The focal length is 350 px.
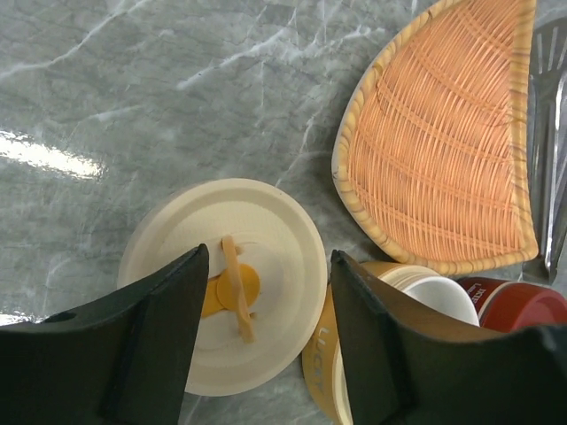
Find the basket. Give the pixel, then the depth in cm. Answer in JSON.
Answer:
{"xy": [443, 150], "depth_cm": 28.5}

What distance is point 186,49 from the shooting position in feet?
0.613

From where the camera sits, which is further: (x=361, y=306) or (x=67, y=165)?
(x=67, y=165)

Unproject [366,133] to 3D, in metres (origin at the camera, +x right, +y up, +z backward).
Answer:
(0.054, 0.053, -0.224)

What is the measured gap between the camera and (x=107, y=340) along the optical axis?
0.218 feet

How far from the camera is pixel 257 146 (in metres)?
0.209

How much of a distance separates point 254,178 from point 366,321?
0.138 meters

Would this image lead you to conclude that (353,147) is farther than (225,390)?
Yes

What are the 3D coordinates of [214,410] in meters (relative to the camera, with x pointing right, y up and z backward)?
(-0.039, -0.113, -0.199)

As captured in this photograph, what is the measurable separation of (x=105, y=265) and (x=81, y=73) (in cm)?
9.2

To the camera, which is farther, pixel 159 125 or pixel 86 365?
pixel 159 125

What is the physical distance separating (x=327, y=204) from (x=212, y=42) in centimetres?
12.1

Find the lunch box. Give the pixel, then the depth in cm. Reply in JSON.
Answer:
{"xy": [321, 354], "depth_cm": 20.2}

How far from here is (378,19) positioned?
25.7 cm

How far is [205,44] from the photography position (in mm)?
192

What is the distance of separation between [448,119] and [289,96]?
14.5 cm

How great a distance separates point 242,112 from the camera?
20.4 cm

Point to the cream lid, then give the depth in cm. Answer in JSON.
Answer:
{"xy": [283, 230], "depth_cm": 20.3}

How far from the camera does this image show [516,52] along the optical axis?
0.892 ft

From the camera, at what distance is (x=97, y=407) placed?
0.221ft
